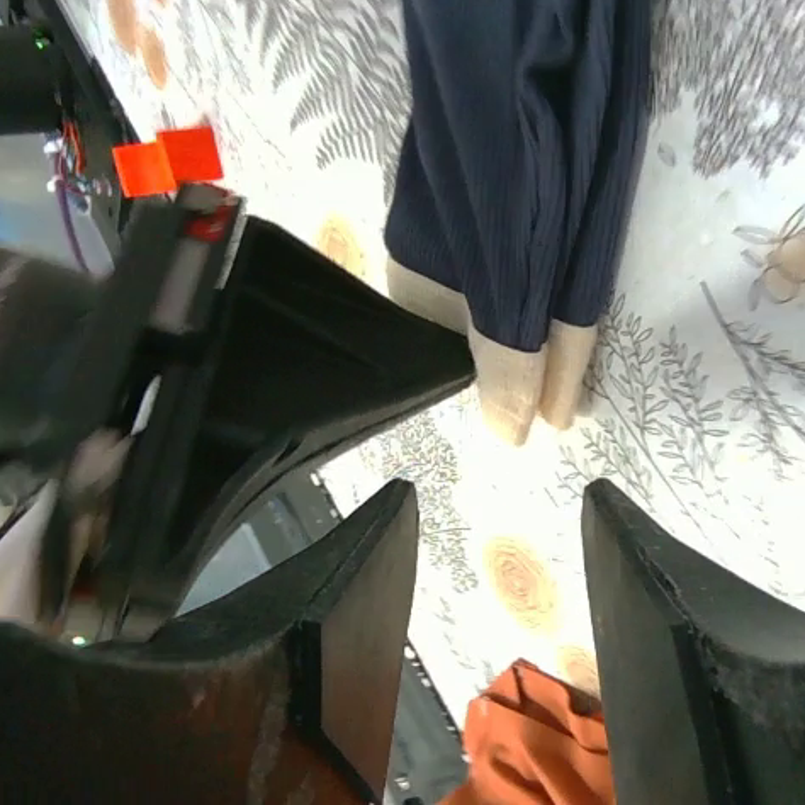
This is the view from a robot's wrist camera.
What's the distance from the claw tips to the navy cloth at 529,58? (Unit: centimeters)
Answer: 10.2 centimetres
